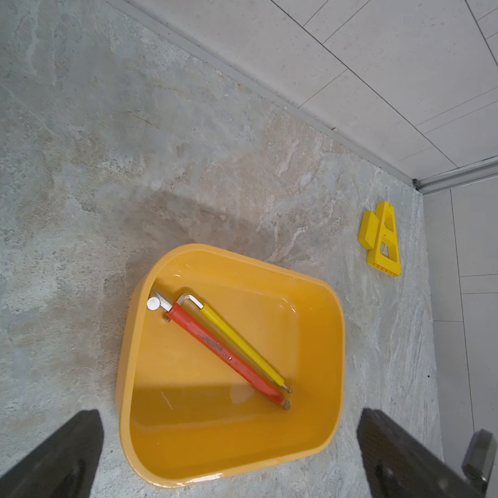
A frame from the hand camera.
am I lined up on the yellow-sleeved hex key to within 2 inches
no

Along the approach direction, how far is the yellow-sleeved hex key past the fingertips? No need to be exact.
In the gripper's forward direction, the gap from the tips to the yellow-sleeved hex key measures 7 inches.

